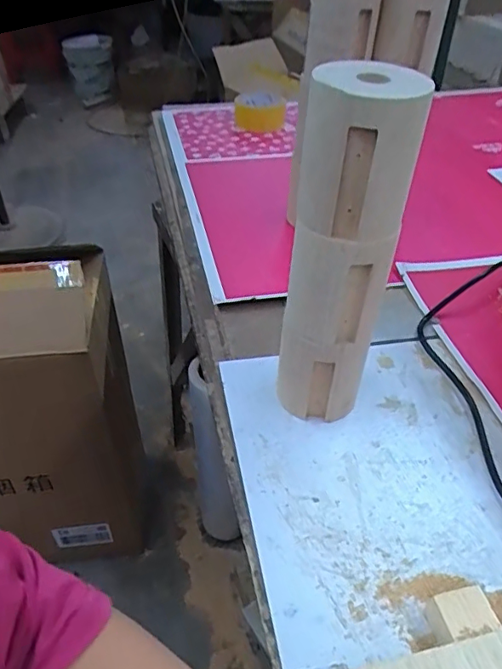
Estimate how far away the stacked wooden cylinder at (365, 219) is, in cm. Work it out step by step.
Opposite edges: (374, 61), (303, 419)
Physical span ~ 30.4 cm
Span in the image = sqrt((374 - 303)**2 + (419 - 61)**2) = 365 px
Focal length ~ 540 px
Depth = focal length * physical span / span in the image = 540 * 30.4 / 365 = 45.0 cm
